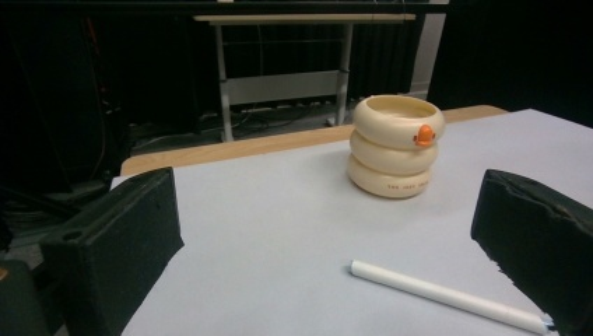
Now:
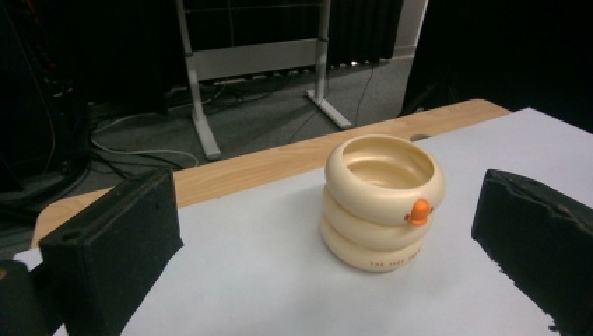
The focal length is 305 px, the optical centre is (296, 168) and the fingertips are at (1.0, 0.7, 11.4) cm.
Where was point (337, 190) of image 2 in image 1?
[362, 125]
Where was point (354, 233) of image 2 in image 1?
[374, 159]
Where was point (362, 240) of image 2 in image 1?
[381, 165]
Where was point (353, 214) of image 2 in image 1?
[373, 143]
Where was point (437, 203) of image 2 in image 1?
[439, 133]
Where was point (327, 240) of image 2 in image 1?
[353, 177]
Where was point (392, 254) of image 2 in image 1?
[405, 179]
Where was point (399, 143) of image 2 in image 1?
[411, 101]
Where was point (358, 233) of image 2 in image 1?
[378, 158]
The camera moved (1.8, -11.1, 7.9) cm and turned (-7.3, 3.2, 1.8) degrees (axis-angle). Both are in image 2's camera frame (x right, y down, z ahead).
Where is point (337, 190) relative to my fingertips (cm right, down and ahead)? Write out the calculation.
Same point in image 1: (362, 125)
Lens distortion: small
With the camera's turn undone = (362, 125) rotated by (7.3, -3.2, -1.8) degrees = (344, 83)
Parallax in y = 83 − 190 = -107 px
Pixels from centre = 83 − 168 = -85 px
Depth = (focal length × move down − pixels from centre × move ahead) / parallax = (305 × (-11.1) − (-85) × 7.9) / (-107) = (-3385.5 − (-671.5)) / (-107) = -2714 / (-107) = 25.4 cm
Right of the camera = (x − centre x) × depth / focal length = (337 − 296) × 25.4 / 305 = 3.4 cm
Down from the camera = (y − centre y) × depth / focal length = (190 − 168) × 25.4 / 305 = 1.8 cm
Offset = (right, down, depth) − fingertips = (3.4, 1.8, 25.4) − (1.0, 0.7, 11.4) = (2.4, 1.1, 14.0) cm
Between the fingers? no
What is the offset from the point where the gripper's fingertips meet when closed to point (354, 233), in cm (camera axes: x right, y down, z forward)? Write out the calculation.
Same point in image 1: (374, 159)
Lens distortion: small
With the camera's turn undone = (374, 159) rotated by (7.3, -3.2, -1.8) degrees = (356, 118)
Parallax in y = 118 − 233 = -115 px
Pixels from centre = 118 − 168 = -50 px
Depth = (focal length × move down − pixels from centre × move ahead) / parallax = (305 × (-11.1) − (-50) × 7.9) / (-115) = (-3385.5 − (-395)) / (-115) = -2990.5 / (-115) = 26.0 cm
Right of the camera = (x − centre x) × depth / focal length = (354 − 296) × 26.0 / 305 = 4.9 cm
Down from the camera = (y − centre y) × depth / focal length = (233 − 168) × 26.0 / 305 = 5.5 cm
Offset = (right, down, depth) − fingertips = (4.9, 5.5, 26.0) − (1.0, 0.7, 11.4) = (3.9, 4.8, 14.6) cm
Between the fingers? no
